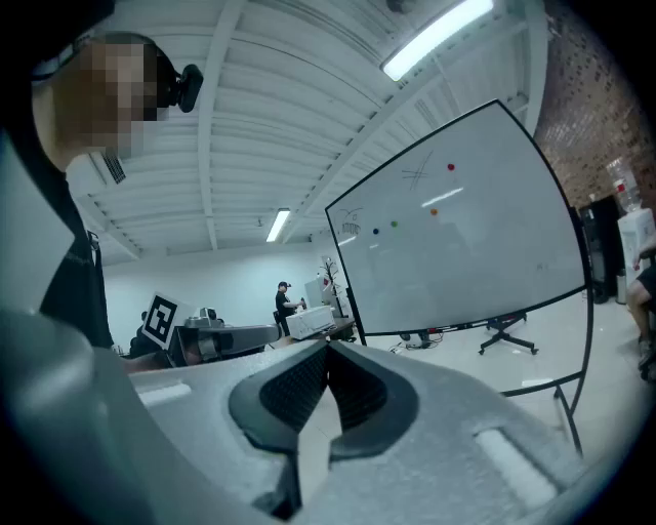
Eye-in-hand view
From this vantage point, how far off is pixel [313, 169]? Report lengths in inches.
86.8 in

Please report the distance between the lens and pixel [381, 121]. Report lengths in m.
1.438 m

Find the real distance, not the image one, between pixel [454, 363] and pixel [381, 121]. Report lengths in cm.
292.2 cm

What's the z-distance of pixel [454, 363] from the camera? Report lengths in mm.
1256 mm

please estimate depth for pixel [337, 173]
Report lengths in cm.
218.9 cm

